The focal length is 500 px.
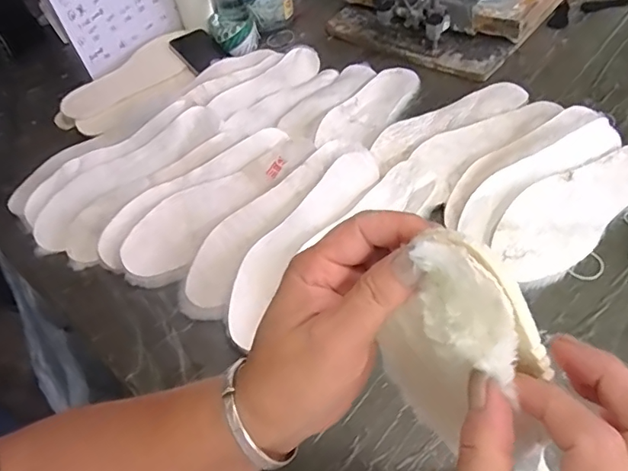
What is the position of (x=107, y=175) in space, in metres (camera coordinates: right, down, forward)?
(-0.291, -0.084, 0.719)

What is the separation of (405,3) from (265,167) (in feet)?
1.363

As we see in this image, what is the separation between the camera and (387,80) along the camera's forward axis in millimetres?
792

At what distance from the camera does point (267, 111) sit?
30.81 inches

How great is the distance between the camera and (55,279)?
641mm

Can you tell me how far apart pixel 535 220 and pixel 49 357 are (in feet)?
2.238

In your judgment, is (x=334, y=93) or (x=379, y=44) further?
(x=379, y=44)

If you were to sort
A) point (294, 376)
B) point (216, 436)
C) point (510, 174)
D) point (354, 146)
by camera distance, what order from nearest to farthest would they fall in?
point (294, 376)
point (216, 436)
point (510, 174)
point (354, 146)

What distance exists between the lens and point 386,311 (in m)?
0.218

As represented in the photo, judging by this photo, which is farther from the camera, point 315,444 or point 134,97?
point 134,97

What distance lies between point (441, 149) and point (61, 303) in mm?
515

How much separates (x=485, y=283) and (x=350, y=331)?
62mm

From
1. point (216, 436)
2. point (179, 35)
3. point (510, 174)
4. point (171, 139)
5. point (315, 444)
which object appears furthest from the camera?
point (179, 35)

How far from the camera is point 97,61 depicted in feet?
2.946

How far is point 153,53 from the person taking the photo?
90.3 centimetres

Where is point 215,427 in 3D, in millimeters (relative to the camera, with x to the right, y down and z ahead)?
(-49, 96, 251)

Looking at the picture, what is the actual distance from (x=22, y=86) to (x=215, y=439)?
0.904 m

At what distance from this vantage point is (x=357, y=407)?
0.481m

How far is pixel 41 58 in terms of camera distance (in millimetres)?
1040

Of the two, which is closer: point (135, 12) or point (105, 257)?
point (105, 257)

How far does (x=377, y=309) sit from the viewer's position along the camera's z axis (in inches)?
8.57

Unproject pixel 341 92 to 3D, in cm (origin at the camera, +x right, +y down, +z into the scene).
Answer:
(4.3, -22.5, 78.8)

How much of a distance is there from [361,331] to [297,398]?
4.2cm
